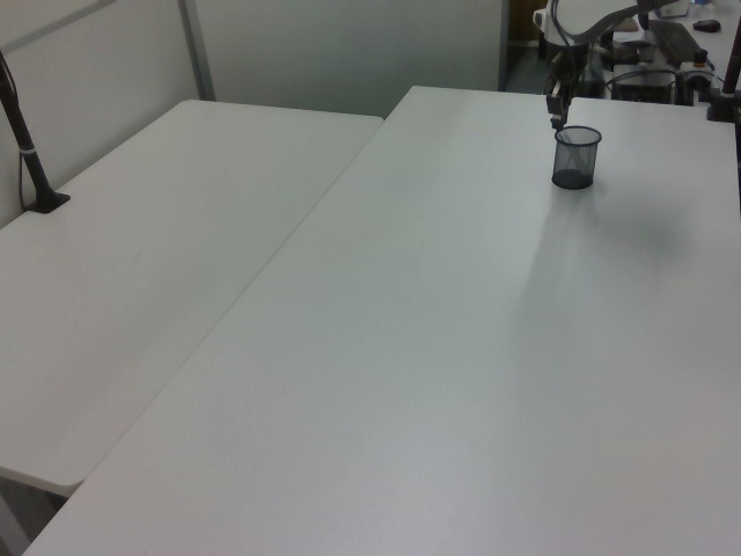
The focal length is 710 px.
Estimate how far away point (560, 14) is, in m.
1.114
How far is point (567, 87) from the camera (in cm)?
132.3
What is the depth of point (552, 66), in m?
1.295
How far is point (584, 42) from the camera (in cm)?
113.2
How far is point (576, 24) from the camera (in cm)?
110.4
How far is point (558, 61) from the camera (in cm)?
128.2
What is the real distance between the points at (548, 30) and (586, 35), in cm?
15.9
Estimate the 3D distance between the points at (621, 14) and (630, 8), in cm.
1.7
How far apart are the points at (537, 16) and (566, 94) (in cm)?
15.2
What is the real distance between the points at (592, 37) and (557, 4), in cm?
7.7
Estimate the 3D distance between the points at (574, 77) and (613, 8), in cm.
27.6
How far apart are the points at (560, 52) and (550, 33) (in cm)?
4.5
